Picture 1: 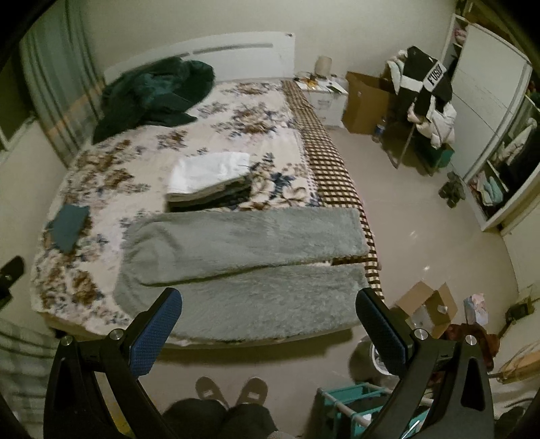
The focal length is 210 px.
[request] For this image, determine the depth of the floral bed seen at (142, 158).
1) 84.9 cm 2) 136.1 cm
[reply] 1
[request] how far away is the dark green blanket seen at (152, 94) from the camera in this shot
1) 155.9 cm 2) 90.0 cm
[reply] 2
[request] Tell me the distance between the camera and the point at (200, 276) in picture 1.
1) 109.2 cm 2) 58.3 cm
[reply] 2
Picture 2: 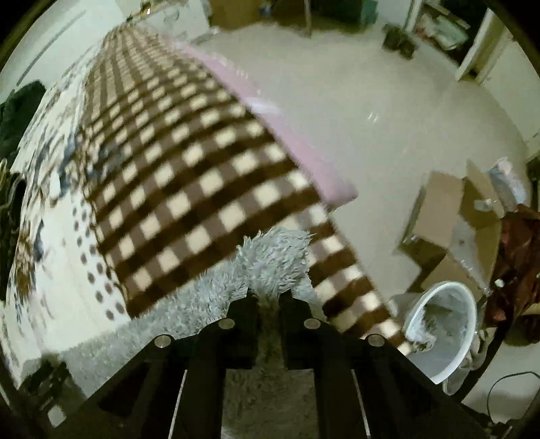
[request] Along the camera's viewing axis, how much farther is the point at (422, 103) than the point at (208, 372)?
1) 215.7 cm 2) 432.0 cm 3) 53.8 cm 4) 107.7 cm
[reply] 3
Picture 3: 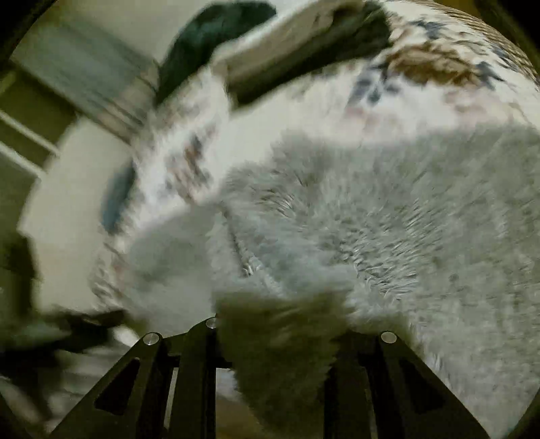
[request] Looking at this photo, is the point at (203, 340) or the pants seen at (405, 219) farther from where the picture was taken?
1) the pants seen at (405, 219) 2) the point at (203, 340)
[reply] 1
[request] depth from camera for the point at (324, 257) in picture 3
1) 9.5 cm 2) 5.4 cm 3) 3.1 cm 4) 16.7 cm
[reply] 4
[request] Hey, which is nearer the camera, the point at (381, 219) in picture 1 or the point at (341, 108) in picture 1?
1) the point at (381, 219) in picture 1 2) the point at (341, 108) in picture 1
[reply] 1
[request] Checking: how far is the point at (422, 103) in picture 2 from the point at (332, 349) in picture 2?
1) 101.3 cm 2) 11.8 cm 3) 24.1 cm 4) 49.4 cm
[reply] 1
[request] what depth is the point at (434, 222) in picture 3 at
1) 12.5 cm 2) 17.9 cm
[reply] 1
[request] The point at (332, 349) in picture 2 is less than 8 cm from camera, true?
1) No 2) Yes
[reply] 2
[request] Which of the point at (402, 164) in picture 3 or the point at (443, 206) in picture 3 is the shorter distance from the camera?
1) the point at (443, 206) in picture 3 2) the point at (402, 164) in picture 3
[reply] 1
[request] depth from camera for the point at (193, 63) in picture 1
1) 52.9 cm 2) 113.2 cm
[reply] 2
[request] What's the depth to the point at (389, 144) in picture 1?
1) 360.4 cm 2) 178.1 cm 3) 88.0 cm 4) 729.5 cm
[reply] 2
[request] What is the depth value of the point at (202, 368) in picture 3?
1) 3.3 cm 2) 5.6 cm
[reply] 2
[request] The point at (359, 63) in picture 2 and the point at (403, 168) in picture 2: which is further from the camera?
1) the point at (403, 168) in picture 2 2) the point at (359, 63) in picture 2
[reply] 2
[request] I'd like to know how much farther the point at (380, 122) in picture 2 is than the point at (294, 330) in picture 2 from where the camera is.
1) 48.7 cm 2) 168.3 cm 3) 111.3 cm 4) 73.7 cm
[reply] 1
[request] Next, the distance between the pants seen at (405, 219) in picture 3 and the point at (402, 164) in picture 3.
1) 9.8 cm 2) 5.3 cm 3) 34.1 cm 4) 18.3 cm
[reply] 2
